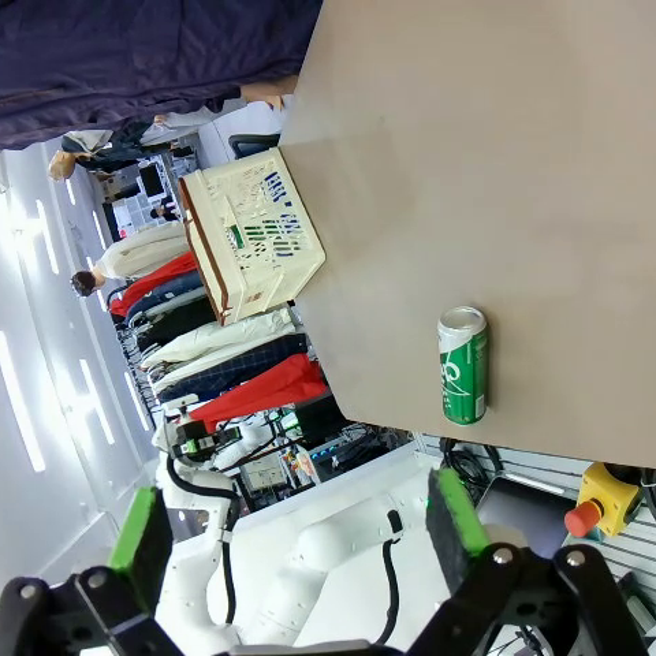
A grasp on the can at (462,327) requires a jaw opening of about 0.051 m.
Of the basket at (252,238) and the can at (462,327), the one with the larger depth is the basket.
The vector from the can at (462,327) to the basket at (252,238) has a length of 0.480 m.
